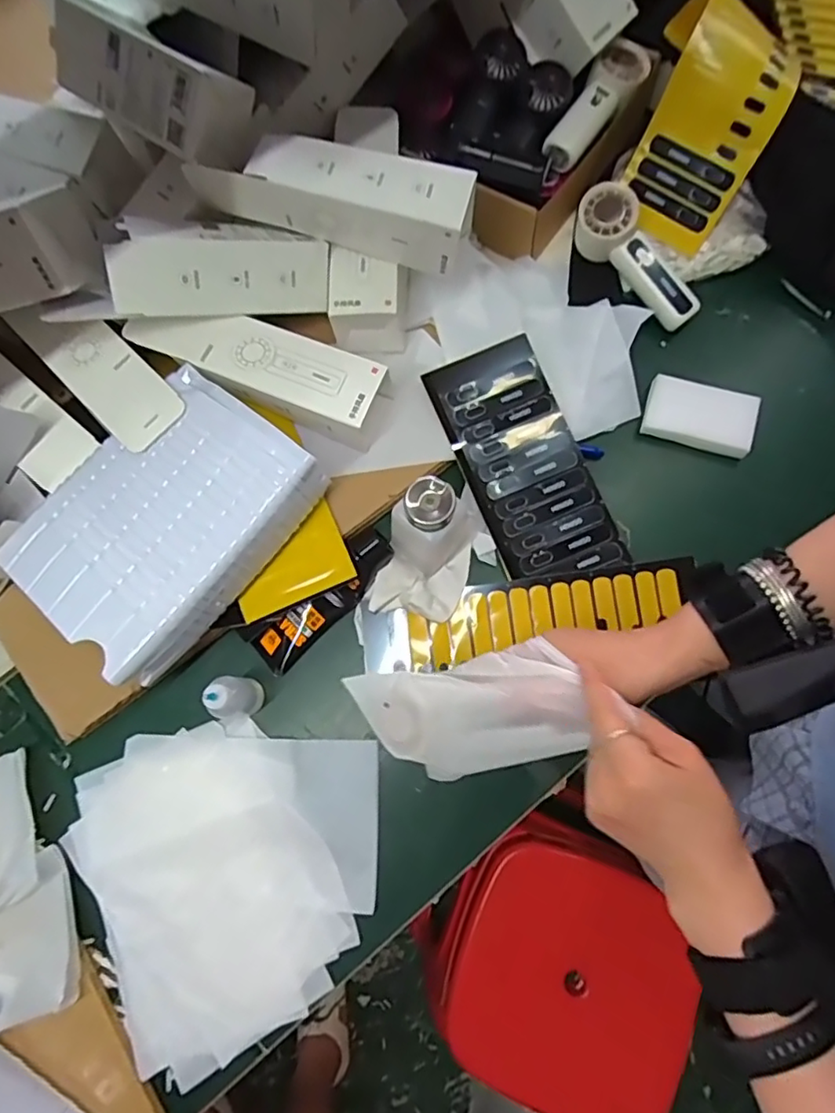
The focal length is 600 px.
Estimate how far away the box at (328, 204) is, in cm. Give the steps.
Opposite edges: (185, 163), (471, 227)
Real span ≈ 25.8 cm
Span in the image = √((471 - 185)² + (227 - 163)²) = 293 px
Distance from the camera = focal length · real span / span in the image = 600 · 25.8 / 293 = 52.8 cm
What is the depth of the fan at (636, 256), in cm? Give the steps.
Opposite edges: (587, 190), (672, 332)
Real span ≈ 16.8 cm
Span in the image = √((672 - 587)² + (332 - 190)²) = 165 px
Distance from the camera = focal length · real span / span in the image = 600 · 16.8 / 165 = 61.1 cm
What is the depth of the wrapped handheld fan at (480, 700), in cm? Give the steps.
Opposite edges: (369, 726), (581, 681)
Real span ≈ 15.6 cm
Span in the image = √((581 - 369)² + (726 - 681)²) = 217 px
Distance from the camera = focal length · real span / span in the image = 600 · 15.6 / 217 = 43.1 cm
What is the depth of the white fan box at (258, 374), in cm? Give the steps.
Opposite edges: (125, 321), (377, 430)
Real span ≈ 25.7 cm
Span in the image = √((377 - 125)² + (430 - 321)²) = 275 px
Distance from the camera = focal length · real span / span in the image = 600 · 25.7 / 275 = 56.1 cm
